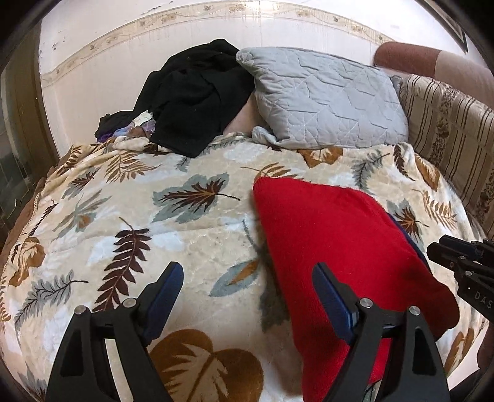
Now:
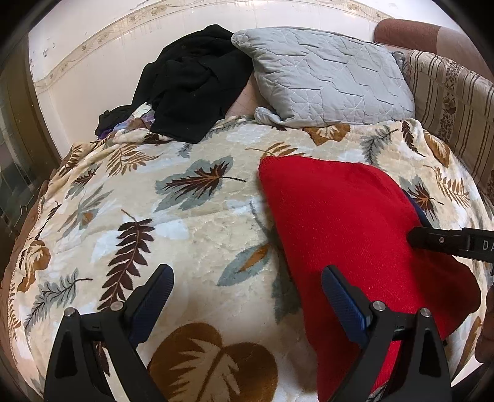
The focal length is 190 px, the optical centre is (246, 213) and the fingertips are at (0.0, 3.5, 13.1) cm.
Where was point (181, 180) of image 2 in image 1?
[178, 193]
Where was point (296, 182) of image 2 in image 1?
[287, 205]
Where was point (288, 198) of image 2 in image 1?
[280, 217]
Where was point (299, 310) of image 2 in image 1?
[284, 322]
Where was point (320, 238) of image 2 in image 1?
[308, 255]
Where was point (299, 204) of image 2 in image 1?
[289, 226]
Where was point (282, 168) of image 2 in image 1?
[275, 189]
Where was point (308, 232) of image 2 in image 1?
[297, 249]
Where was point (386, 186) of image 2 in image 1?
[372, 210]
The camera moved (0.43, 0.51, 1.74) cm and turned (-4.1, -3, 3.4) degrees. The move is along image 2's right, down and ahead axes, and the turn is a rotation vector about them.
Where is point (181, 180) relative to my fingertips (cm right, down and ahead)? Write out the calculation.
Same point in image 1: (178, 193)
Lens distortion: small
With the camera's turn undone = (178, 193) rotated by (4.1, 3, -3.4) degrees = (187, 183)
Disparity in x = 187 − 181 = 6 px, too small to triangulate
Depth by eye ≈ 31.1 cm
Right of the camera ≈ -11.3 cm
Down from the camera ≈ -5.6 cm
Offset = (right, down, depth) − fingertips = (-11.3, -5.6, 31.1) − (0.0, 3.5, 13.1) = (-11.3, -9.1, 18.0) cm
Between the fingers? no
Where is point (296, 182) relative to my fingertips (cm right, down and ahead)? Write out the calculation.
Same point in image 1: (287, 205)
Lens distortion: small
With the camera's turn undone = (287, 205) rotated by (4.1, 3, -3.4) degrees = (297, 188)
Disparity in y = 188 − 182 = 6 px, too small to triangulate
Depth by eye ≈ 19.8 cm
Right of the camera ≈ 5.4 cm
Down from the camera ≈ -3.3 cm
Offset = (right, down, depth) − fingertips = (5.4, -3.3, 19.8) − (0.0, 3.5, 13.1) = (5.4, -6.8, 6.7) cm
Between the fingers? no
